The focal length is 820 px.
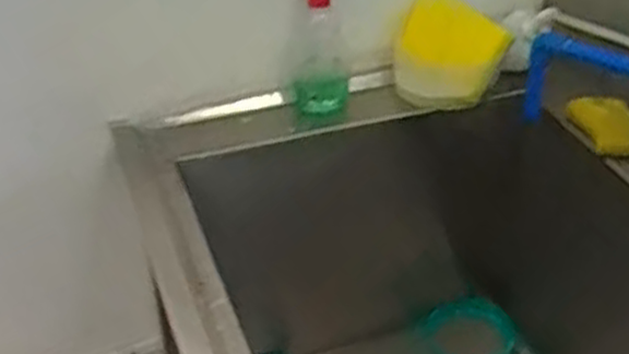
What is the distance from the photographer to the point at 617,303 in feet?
4.229

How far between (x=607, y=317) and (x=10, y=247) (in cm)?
90.6

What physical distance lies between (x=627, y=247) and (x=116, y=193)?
752 mm

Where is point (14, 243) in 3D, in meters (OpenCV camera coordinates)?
(-0.382, 0.084, 1.077)

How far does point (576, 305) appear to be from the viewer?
4.405 feet

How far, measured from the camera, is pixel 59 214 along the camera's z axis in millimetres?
1038

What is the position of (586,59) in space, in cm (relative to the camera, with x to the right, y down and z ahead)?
(31.9, -13.7, 94.2)

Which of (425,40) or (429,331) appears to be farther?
(429,331)

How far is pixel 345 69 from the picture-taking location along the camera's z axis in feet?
3.391

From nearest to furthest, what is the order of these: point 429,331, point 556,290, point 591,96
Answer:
point 591,96
point 429,331
point 556,290

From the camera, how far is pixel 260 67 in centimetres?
103.5

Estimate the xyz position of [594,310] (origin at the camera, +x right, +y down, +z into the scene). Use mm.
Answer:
(460, 220, 1328)

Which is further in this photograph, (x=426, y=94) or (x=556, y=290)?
(x=556, y=290)

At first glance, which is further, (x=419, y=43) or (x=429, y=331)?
(x=429, y=331)

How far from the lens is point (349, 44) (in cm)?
101.4

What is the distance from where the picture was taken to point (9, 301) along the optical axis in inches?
44.73

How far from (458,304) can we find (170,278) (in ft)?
1.709

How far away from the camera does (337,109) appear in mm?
1018

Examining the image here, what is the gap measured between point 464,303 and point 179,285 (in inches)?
20.25

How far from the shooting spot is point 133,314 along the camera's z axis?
1.136 m

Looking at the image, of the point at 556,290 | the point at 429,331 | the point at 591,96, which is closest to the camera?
the point at 591,96

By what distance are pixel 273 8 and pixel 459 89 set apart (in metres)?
0.271

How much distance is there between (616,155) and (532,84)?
0.129 meters
